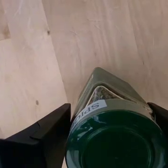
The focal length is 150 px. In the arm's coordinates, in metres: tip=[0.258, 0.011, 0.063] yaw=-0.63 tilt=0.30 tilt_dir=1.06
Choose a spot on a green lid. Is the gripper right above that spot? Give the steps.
Green lid: at (115, 135)
Going straight down, the gripper lands at: (109, 112)
Offset right in the picture ≈ 0.001 m
Offset up in the picture ≈ 0.001 m
Picture right, in the arm's axes = (cos(yaw), sin(yaw)) = (cos(-0.63), sin(-0.63)) = (0.808, -0.589)
Picture up, in the arm's axes = (-sin(yaw), cos(yaw)) = (0.589, 0.808)
Move = offset right · picture right + offset up · picture up = 0.001 · (0.808, -0.589) + 0.001 · (0.589, 0.808) = (0.001, 0.000) m
Goal = tip + move = (0.258, 0.011) + (0.001, 0.000) = (0.259, 0.011) m
Distance to move = √(0.001² + 0.000²) = 0.001 m
Lined up (within 0.02 m)? 0.001 < 0.02, so yes
